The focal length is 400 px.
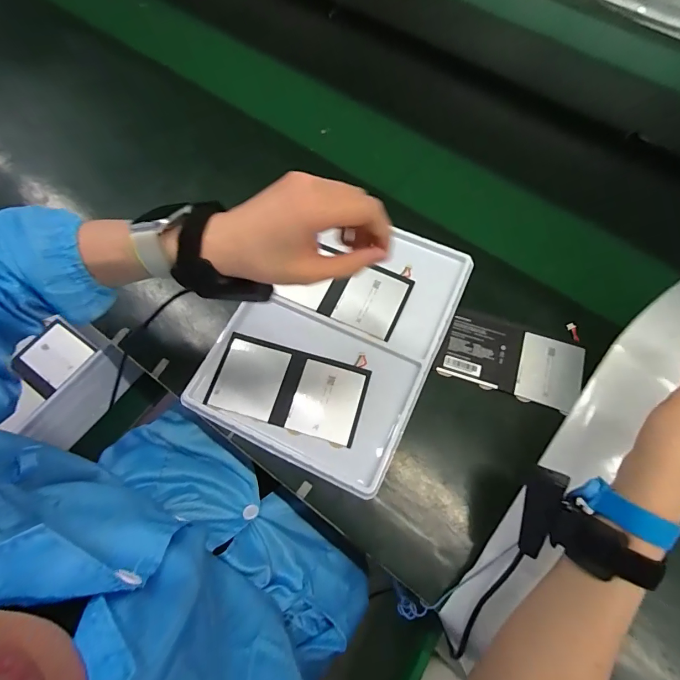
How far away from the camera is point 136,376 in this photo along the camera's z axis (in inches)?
27.74

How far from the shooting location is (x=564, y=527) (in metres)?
0.311

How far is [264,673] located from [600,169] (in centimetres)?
83.7

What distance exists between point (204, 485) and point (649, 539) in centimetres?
45.0

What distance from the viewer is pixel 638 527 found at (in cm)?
27.0

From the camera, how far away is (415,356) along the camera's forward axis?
18.34 inches

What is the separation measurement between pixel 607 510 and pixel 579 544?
0.033 m

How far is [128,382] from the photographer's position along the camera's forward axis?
27.24 inches

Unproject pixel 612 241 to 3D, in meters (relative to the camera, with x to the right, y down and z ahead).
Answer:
(0.362, -0.130, 0.525)

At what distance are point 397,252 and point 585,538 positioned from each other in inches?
14.06

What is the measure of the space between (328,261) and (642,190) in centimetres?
66.2

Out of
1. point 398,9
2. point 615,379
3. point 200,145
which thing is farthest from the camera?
point 398,9

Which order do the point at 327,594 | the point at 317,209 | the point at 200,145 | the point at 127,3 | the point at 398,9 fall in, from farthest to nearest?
the point at 398,9
the point at 127,3
the point at 200,145
the point at 327,594
the point at 317,209

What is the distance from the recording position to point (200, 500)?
0.488 metres

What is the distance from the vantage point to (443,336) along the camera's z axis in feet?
1.577

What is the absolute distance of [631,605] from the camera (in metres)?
0.269

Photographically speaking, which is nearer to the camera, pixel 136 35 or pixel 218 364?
pixel 218 364

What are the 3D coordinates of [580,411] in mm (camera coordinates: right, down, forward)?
(246, 73, 405)

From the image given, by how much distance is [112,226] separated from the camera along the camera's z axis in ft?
1.087

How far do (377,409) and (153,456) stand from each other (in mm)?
302

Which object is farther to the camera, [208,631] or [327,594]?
[327,594]

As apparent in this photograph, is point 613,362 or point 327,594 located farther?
point 327,594

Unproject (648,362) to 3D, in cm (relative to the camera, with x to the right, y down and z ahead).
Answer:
(30.2, 2.2, 38.8)
